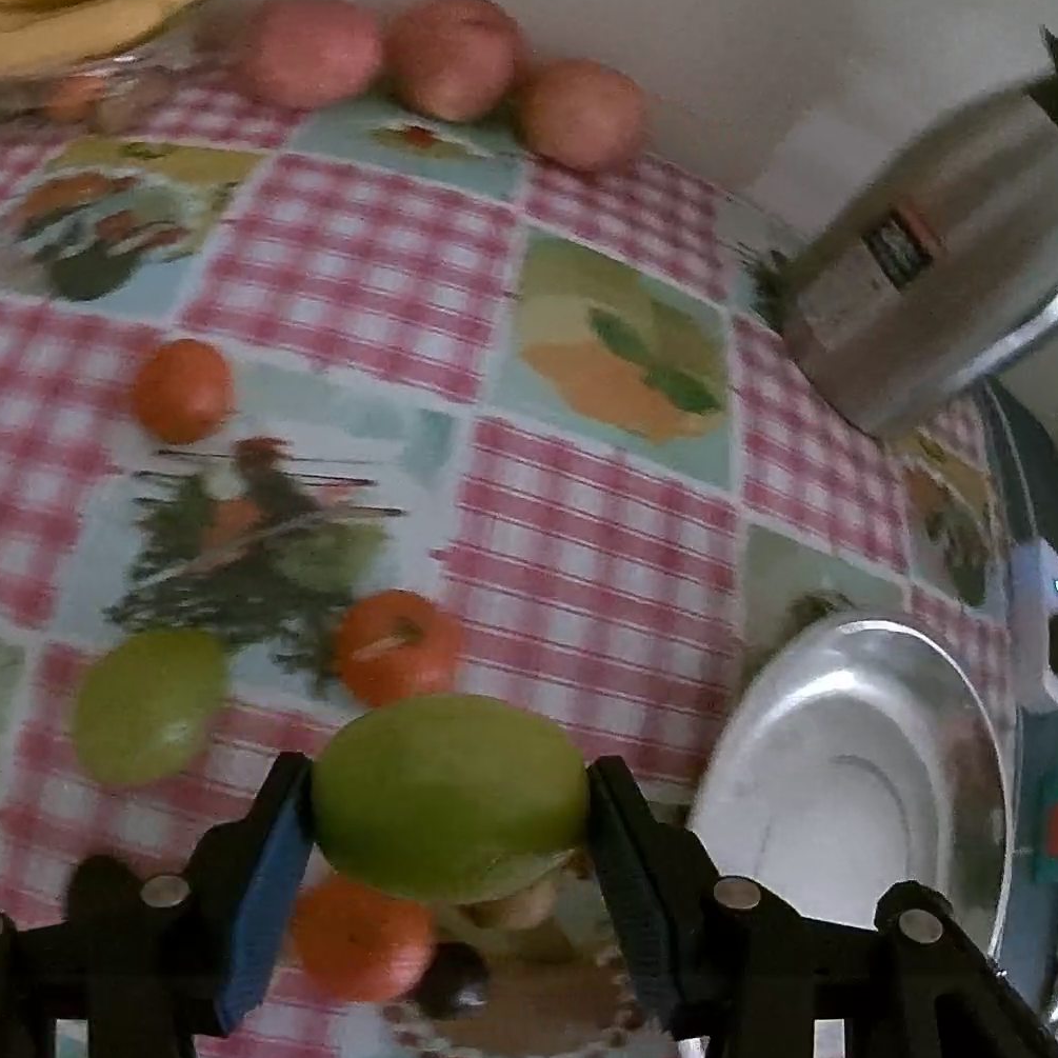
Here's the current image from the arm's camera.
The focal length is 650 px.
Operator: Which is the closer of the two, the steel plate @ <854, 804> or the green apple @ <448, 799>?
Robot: The green apple, it seems.
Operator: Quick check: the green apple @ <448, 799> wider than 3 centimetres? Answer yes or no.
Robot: Yes
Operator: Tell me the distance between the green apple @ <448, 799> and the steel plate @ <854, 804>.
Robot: ~24.1 centimetres
